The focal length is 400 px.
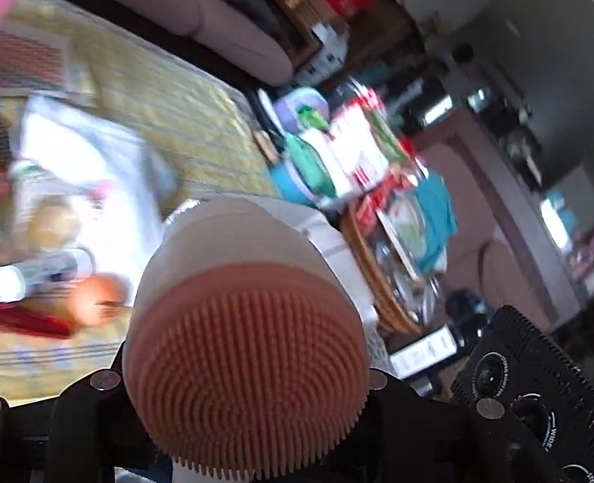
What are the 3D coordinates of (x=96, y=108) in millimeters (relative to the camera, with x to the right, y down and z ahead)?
(-217, -144, 377)

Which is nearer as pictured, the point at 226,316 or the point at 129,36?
the point at 226,316

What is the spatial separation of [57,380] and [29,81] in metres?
0.29

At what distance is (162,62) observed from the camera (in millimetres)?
596

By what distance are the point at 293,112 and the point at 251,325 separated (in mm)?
908

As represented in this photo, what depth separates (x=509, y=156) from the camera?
2156 millimetres

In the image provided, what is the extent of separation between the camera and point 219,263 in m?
0.07

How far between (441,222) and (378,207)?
111.1cm

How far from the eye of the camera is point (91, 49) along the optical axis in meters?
0.43

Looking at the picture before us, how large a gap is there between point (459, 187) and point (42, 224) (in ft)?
6.72

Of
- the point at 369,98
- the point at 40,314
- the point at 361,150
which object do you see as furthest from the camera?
the point at 369,98

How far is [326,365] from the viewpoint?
70mm

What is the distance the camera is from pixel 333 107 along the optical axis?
1.01m

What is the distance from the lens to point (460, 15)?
132.54 inches

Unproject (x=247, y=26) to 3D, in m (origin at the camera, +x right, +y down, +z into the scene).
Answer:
(-0.170, -0.830, 1.369)

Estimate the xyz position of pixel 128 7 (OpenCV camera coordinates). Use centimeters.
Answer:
(-46.1, -66.2, 91.0)

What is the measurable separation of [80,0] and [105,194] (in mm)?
890

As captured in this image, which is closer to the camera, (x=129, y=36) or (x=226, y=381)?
(x=226, y=381)

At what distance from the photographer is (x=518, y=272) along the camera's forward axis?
1876mm

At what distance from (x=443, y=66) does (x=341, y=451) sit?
12.342 ft

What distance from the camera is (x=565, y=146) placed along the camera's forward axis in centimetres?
354.1

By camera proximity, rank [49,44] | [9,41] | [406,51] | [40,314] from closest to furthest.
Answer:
[40,314] < [9,41] < [49,44] < [406,51]

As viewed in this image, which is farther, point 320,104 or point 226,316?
point 320,104
